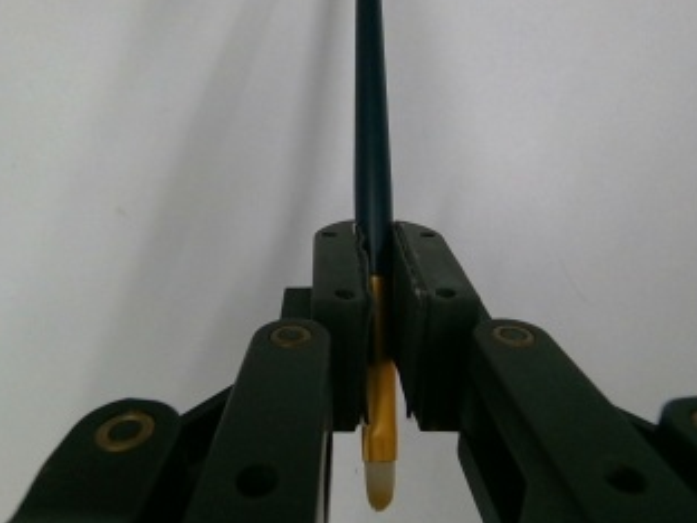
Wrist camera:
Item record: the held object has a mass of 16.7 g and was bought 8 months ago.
how far is it the point at (624, 217) to the point at (137, 311)
[cm] 15.8 cm
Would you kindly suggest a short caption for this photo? Slender tool held in a black gripper
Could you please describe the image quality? Slightly soft and grainy, with muted lighting
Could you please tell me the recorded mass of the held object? The recorded mass of the held object is 16.7 g.
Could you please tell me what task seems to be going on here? Gripping a thin handled tool
If you measured straight from the point at (237, 195) to the spot located at (374, 130) with a ruler, what would you get (cm)? 7.2 cm
What's nearer the camera in this picture, the spot located at (374, 130) or the point at (421, 110)? the spot located at (374, 130)
